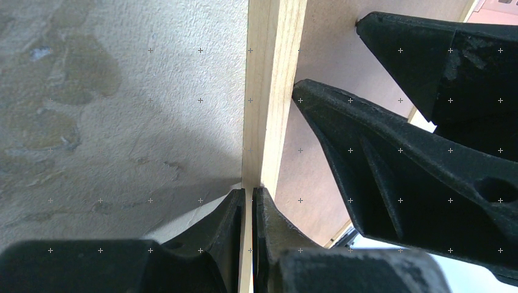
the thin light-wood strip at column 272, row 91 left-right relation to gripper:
Right
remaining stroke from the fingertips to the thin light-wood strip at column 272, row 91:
11 millimeters
